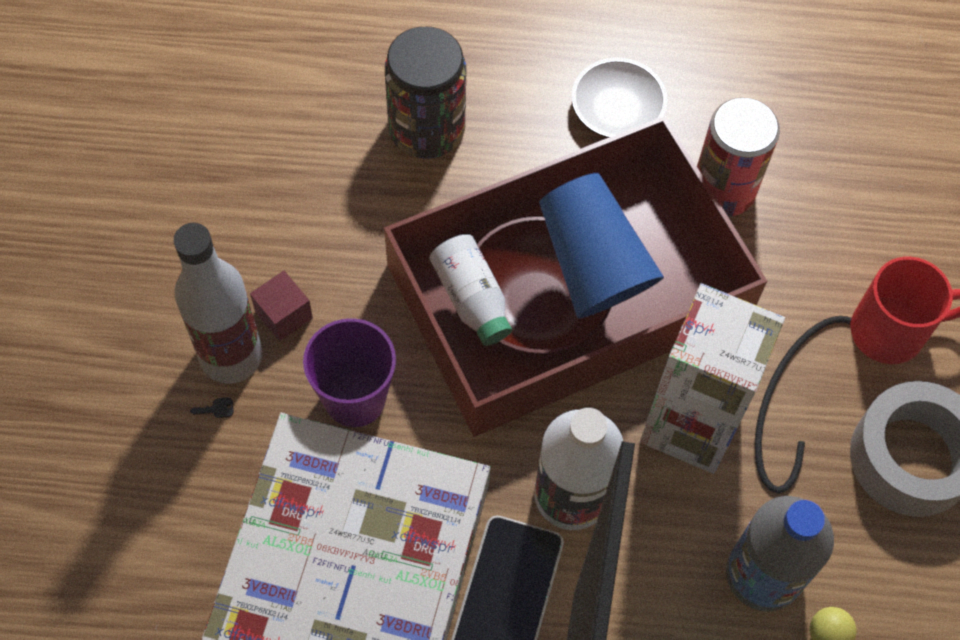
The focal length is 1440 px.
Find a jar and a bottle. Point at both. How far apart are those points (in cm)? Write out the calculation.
Jar: at (425, 92), depth ≈ 136.1 cm
Bottle: at (472, 288), depth ≈ 130.9 cm
Offset in the image plane ≈ 19.2 cm
Depth offset = 136.1 − 130.9 = 5.2 cm
Total distance = √(offset in the image plane² + depth offset²) = √(19.2² + 5.2²) = 19.9 cm
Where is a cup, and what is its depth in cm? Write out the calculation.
Location: (596, 246)
Edge pixels: (558, 259), (631, 225)
Apparent span = √((631 − 558)² + (259 − 225)²) = 81 px
Real span ≈ 7.3 cm
Distance from the camera = focal length × real span ÷ apparent span = 1440 × 7.3 ÷ 81 = 129.8 cm
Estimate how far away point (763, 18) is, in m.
1.55
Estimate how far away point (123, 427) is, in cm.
133.7
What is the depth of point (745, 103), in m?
1.36
